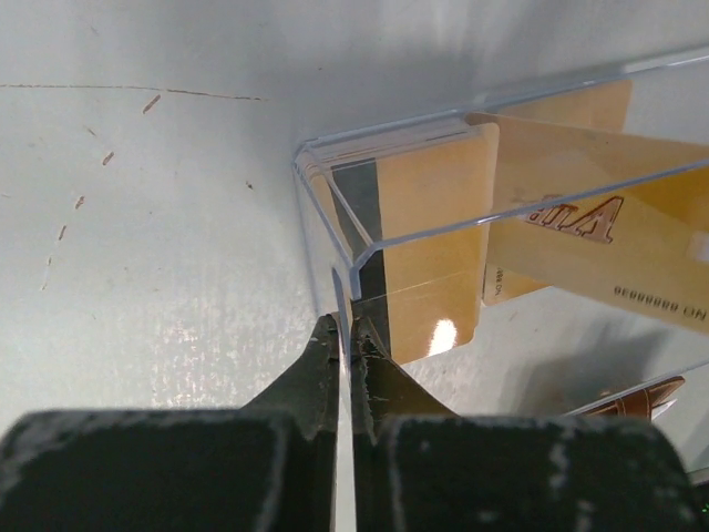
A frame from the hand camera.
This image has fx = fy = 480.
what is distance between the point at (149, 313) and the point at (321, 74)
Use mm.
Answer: That's roughly 95 mm.
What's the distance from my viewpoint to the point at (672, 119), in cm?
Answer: I'd say 18.6 cm.
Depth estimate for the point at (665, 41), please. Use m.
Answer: Depth: 0.164 m.
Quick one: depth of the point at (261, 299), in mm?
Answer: The depth is 171 mm.
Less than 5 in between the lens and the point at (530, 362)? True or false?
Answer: false
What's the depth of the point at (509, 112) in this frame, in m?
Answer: Close to 0.160 m.
